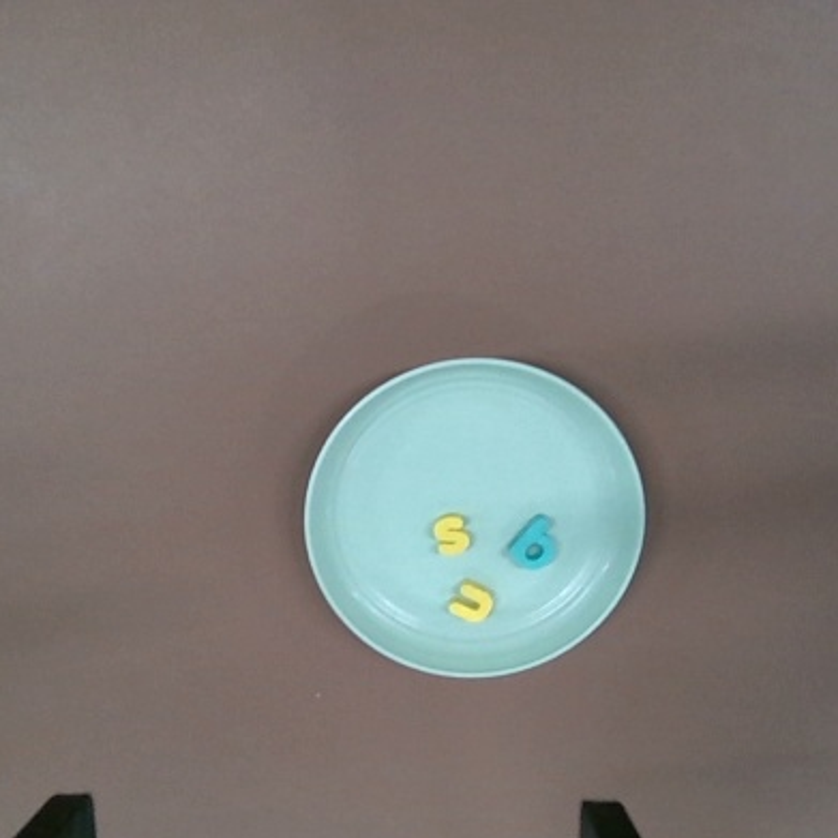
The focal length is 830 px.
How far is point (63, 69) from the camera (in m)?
0.44
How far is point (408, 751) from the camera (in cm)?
57.0
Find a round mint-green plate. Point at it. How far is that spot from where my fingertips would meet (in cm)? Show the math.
Where the fingertips would meet: pixel (345, 819), depth ≈ 16.4 cm
Round mint-green plate: pixel (496, 444), depth ≈ 48.7 cm
Ahead = object depth − fingertip depth = 48.7 − 16.4 = 32.3 cm
Right of the fingertips ≈ 6.7 cm
Down from the fingertips ≈ -10.3 cm
Distance = √(ahead² + right² + down²) = √(32.3² + 6.7² + (-10.3)²) = 34.6 cm
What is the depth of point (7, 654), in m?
0.56
